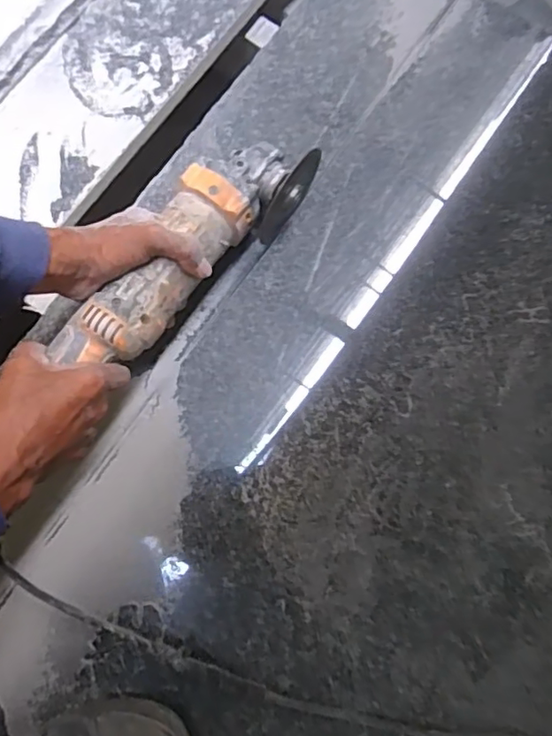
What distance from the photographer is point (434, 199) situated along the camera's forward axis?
23.66 inches

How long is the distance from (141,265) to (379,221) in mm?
254

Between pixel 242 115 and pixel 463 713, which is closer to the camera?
pixel 463 713

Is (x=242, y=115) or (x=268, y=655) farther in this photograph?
(x=242, y=115)

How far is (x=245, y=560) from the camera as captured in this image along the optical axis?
53.7 cm

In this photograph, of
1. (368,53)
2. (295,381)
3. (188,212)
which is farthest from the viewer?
(368,53)

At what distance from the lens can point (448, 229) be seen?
1.964 feet

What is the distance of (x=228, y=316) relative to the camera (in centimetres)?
57.9

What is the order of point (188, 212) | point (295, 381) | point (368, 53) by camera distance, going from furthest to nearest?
1. point (368, 53)
2. point (295, 381)
3. point (188, 212)

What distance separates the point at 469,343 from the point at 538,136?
0.788 ft

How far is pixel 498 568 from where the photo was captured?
0.540 meters

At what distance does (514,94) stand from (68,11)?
0.488 m

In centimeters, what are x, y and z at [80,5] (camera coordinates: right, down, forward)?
(-21.5, -39.7, 63.5)

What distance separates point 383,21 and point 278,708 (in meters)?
0.693

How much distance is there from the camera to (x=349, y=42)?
636 mm

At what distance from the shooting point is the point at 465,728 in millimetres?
509

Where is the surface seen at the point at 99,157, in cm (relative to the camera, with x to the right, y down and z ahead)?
(-18.3, -21.8, 60.6)

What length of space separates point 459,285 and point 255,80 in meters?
0.307

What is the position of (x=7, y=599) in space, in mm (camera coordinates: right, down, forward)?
(-239, 206, 524)

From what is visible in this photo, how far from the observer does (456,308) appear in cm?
58.6

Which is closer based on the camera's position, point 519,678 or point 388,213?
point 519,678

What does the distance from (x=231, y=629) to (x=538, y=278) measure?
1.462 ft

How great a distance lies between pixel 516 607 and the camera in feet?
1.755
